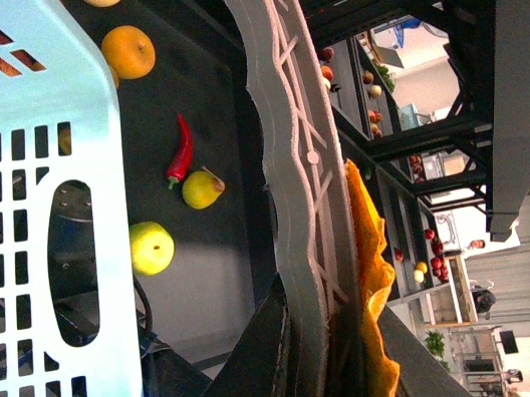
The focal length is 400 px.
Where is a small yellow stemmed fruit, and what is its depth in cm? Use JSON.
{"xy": [203, 188], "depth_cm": 73.1}
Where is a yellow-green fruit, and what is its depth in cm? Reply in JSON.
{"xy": [150, 246], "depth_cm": 57.2}
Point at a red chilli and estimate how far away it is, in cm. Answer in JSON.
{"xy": [180, 150], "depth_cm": 75.0}
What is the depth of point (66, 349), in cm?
26.1
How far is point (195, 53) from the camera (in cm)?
89.5
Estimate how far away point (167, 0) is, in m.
0.773
